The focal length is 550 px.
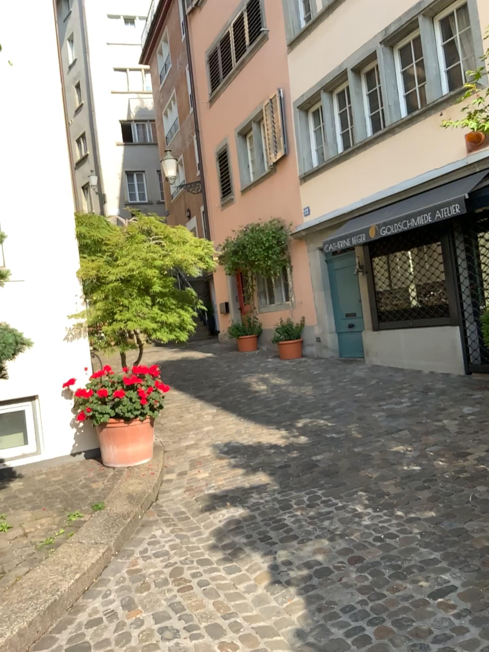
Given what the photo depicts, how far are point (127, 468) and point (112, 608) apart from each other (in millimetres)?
2194

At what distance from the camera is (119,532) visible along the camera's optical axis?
3.44m

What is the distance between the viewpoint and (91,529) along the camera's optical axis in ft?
11.2

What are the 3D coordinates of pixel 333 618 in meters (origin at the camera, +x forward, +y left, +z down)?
(2.39, -0.38, 1.29)

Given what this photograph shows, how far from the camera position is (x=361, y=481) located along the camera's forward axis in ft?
12.9

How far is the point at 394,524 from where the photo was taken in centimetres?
321

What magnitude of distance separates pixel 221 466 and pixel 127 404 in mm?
959

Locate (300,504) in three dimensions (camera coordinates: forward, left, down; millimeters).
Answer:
(3664, -369, 1207)

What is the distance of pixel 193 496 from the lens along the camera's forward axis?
4012 mm

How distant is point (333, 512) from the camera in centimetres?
349

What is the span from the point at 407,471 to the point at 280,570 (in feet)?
5.17

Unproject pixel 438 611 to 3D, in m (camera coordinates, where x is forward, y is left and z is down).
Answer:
(2.34, -0.83, 1.23)

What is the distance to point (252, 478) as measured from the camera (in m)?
4.26

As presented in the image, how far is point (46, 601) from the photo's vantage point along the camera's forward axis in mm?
2578

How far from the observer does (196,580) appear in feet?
9.24
